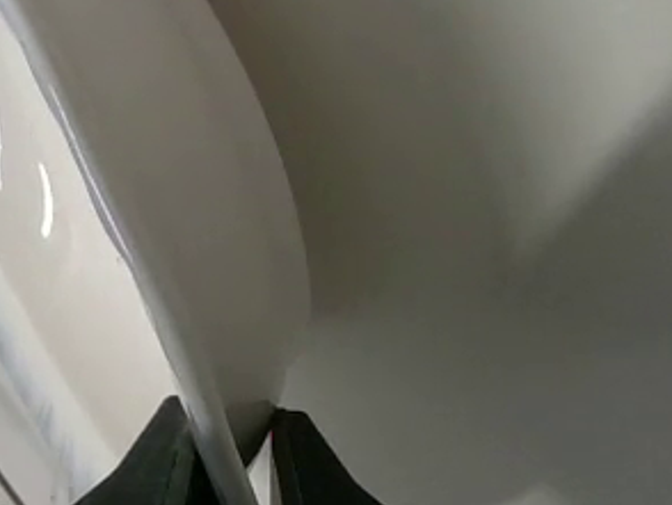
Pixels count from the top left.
Input: How much distance separates the camera from the surface at (92, 366)?
Output: ~19.6 centimetres
Input: Which is nearest the camera out of the surface at (323, 332) and the surface at (638, 261)?
Output: the surface at (638, 261)
Input: Please tell me the depth of the surface at (252, 325) as seen from the camera.
Output: ~12.4 centimetres
